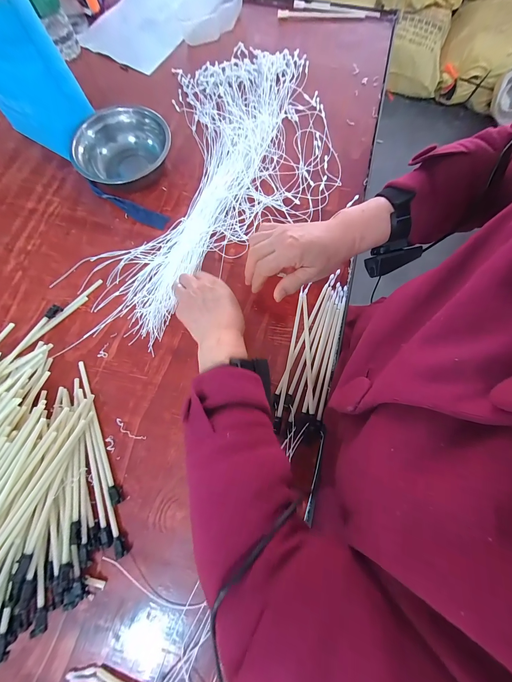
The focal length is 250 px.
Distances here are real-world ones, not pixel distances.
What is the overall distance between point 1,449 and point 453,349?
466 millimetres

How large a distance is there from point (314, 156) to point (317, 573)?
0.583m

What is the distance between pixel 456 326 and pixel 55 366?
1.548ft

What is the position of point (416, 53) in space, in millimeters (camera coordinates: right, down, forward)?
(797, -1431, 1254)

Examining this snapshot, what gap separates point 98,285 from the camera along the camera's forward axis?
0.403m

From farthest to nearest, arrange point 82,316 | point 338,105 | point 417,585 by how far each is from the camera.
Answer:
point 338,105 > point 82,316 > point 417,585

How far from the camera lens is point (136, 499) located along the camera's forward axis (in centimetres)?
32.3

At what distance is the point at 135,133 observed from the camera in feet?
1.520

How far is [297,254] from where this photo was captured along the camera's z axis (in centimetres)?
29.6

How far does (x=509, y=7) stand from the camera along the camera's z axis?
1324 mm

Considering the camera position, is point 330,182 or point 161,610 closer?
point 161,610

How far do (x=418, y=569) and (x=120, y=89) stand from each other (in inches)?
33.64

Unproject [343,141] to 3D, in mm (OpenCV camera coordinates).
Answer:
(164, -371, 469)

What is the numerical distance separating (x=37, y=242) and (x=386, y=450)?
56.9 cm

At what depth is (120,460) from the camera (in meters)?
0.336

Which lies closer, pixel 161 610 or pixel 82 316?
pixel 161 610

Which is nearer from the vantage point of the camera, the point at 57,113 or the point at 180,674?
the point at 180,674

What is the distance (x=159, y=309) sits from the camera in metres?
0.381

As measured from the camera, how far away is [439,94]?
52.63 inches

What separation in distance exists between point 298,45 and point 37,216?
0.636 metres

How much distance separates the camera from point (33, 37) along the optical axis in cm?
33.4

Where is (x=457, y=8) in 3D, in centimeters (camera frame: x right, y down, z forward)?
(107.7, -177.5, 134.6)

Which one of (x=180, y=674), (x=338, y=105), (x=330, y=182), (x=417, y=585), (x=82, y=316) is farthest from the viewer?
(x=338, y=105)
